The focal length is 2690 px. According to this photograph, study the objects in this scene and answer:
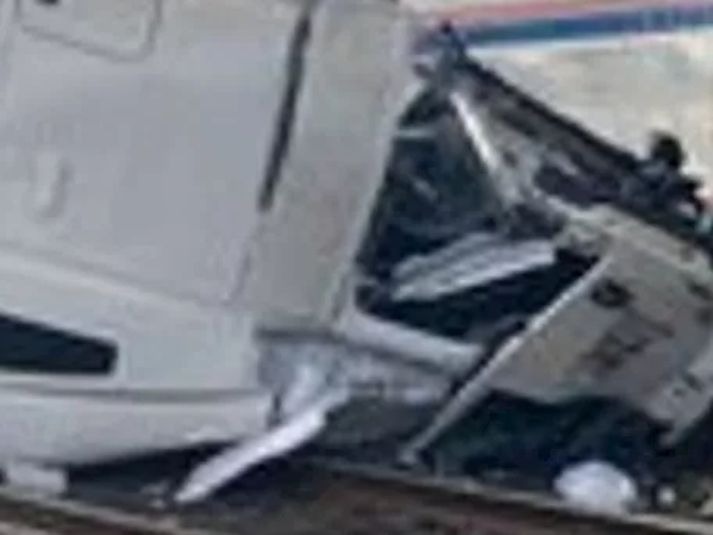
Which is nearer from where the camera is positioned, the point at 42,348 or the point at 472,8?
the point at 42,348

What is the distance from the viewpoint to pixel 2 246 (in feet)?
36.3

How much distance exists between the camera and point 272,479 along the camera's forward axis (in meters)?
12.0

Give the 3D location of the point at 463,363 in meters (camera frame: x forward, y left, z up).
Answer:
(11.98, -0.48, -0.43)

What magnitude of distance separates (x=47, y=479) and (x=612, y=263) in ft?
8.49

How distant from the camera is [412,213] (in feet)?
41.5

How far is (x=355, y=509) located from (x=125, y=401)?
109cm

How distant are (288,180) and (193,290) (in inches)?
24.6

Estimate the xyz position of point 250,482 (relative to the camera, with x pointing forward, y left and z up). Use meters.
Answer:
(11.87, 0.46, -0.95)

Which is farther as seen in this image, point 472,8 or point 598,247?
point 472,8

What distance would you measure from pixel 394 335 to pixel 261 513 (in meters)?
1.16

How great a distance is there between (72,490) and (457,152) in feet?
8.04

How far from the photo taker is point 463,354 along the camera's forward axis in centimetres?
1195

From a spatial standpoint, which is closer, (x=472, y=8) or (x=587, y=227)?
(x=587, y=227)

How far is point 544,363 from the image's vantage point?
11717 mm

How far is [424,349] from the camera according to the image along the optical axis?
1192 centimetres

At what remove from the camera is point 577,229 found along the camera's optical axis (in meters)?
11.6

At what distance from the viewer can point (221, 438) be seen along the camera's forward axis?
38.1 ft

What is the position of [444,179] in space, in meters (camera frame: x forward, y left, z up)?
(12.74, -0.42, 0.42)

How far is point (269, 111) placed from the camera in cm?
1150

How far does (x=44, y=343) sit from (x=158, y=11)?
1.45 meters
